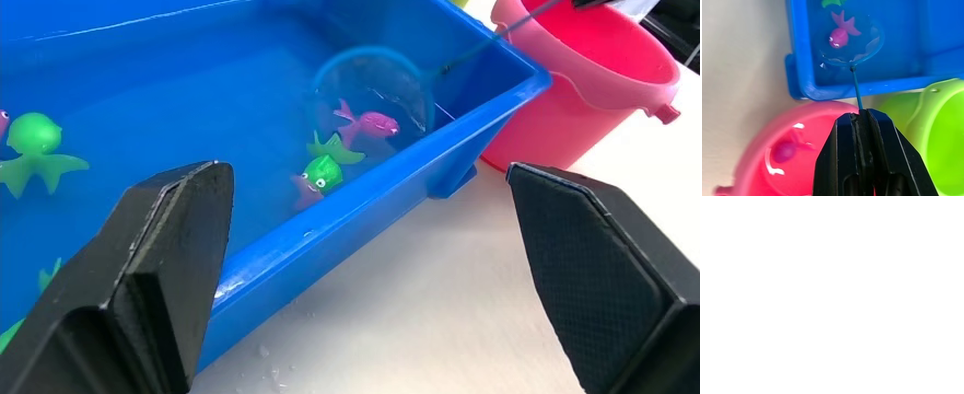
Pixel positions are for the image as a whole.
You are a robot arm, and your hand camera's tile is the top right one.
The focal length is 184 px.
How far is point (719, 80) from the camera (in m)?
0.176
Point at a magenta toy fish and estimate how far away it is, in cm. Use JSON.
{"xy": [840, 33], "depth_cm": 18.7}
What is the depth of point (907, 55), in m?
0.251
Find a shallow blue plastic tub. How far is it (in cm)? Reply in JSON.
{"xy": [884, 84], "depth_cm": 15.6}
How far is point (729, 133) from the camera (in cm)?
18.2
